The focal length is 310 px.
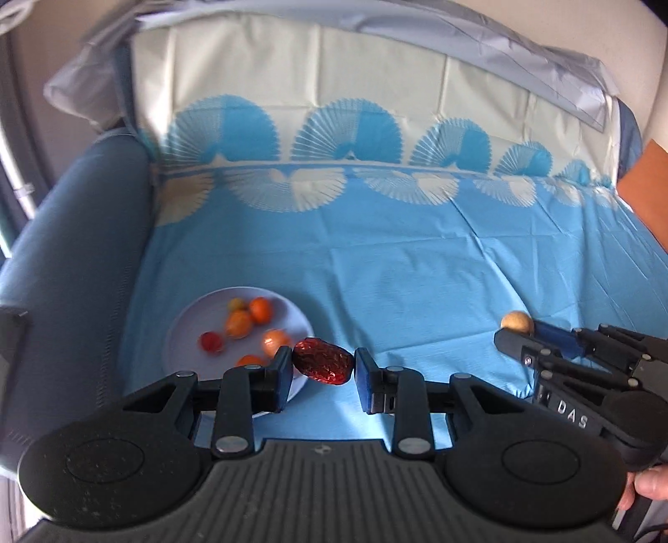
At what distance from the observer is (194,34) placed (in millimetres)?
439

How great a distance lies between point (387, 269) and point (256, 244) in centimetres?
22.9

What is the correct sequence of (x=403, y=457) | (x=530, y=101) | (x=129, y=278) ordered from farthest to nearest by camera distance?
1. (x=530, y=101)
2. (x=129, y=278)
3. (x=403, y=457)

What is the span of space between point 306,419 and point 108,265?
347 mm

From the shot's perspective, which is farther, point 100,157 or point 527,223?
point 527,223

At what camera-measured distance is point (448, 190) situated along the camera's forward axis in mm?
691

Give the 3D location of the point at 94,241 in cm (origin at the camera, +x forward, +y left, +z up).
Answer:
(35.3, 33.1, 5.4)

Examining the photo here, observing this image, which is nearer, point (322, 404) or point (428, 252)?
point (322, 404)

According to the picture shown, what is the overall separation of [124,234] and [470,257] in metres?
0.617

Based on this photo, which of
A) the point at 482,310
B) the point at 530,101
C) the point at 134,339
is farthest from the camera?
the point at 530,101

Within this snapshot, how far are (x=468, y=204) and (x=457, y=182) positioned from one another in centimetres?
9.0

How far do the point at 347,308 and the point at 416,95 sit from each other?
53.2cm

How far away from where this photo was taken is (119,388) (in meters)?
0.319

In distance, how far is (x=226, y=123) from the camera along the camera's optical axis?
0.572 meters

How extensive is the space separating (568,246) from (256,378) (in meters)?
0.809

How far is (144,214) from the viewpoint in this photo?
51.4cm

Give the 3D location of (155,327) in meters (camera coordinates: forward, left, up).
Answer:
(0.397, 0.244, -0.070)

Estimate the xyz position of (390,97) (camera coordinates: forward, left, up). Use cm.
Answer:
(61.4, -14.8, 41.4)

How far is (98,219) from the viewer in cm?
37.4

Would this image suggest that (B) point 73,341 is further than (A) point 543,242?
No

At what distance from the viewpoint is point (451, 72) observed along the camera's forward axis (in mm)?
590

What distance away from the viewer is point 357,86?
1.926ft

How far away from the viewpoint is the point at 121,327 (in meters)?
0.378
